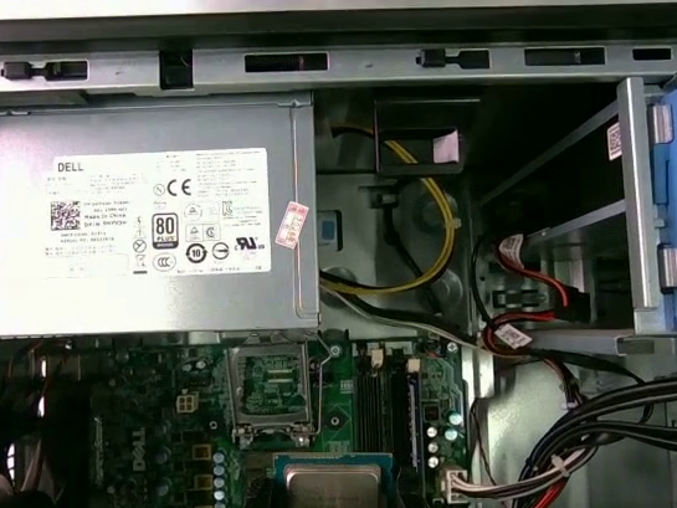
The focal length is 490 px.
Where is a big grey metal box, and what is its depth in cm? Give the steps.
Location: (127, 216)
Endpoints: (117, 105), (123, 331)
Size in pixels = sqrt((123 - 117)**2 + (331 - 105)**2) = 226 px
Real size ~ 7.8 cm
Distance = focal length * real size / size in pixels = 490 * 7.8 / 226 = 16.9 cm
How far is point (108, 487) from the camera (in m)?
0.300
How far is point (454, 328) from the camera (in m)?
0.300
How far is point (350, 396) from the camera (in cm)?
30.5
